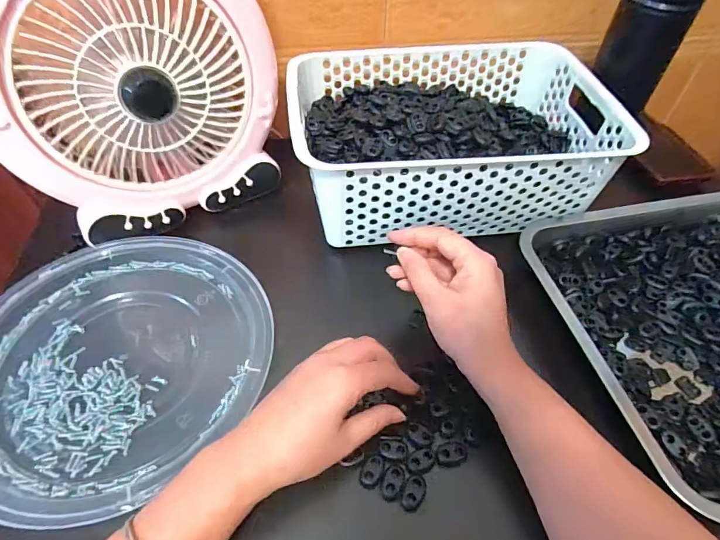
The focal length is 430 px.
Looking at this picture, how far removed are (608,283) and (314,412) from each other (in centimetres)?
30.5

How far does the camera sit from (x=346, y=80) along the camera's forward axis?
0.51 metres

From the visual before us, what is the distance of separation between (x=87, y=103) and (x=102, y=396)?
0.771 ft

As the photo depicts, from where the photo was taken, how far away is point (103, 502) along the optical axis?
0.28 metres

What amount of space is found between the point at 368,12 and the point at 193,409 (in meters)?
0.46

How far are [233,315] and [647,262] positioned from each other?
39.6 cm

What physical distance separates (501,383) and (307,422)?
130mm

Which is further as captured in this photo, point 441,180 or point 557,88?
point 557,88

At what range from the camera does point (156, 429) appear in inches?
12.32

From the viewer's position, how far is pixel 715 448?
1.003 feet

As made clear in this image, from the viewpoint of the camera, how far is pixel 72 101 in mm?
349

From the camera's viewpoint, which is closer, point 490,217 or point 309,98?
point 490,217

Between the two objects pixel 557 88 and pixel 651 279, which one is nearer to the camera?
pixel 651 279

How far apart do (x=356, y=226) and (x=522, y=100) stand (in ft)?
1.00

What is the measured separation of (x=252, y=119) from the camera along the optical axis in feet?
1.44

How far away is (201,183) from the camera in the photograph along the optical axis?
0.45 metres

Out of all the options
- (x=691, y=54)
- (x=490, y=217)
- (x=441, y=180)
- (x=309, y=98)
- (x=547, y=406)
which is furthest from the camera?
(x=691, y=54)

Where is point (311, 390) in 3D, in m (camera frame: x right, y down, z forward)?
(-0.030, 0.075, 0.266)

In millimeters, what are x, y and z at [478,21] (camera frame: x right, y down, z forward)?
(157, -326, 556)

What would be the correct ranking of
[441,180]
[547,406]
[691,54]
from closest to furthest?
[547,406] → [441,180] → [691,54]

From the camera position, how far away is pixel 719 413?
32.2cm

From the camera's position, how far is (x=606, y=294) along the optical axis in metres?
0.39

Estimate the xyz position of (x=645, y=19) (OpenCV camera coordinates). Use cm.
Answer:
(29.9, -26.2, 44.1)
